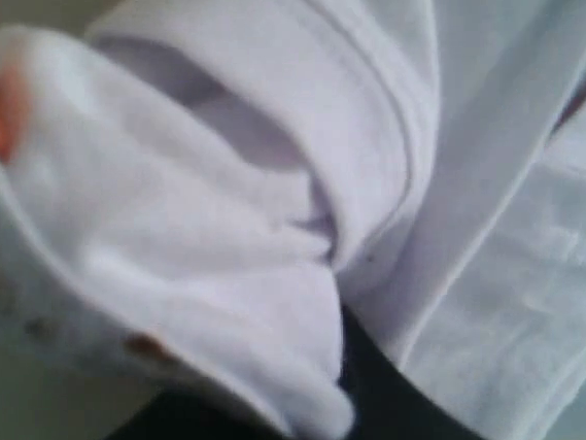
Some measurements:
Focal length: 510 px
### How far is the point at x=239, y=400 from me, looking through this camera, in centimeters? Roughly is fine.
7

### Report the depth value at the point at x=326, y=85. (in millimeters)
95

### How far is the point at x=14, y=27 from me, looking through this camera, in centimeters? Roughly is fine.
8

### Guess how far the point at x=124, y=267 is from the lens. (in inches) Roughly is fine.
3

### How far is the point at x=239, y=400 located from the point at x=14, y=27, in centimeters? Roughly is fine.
7

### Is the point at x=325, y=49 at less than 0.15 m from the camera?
yes

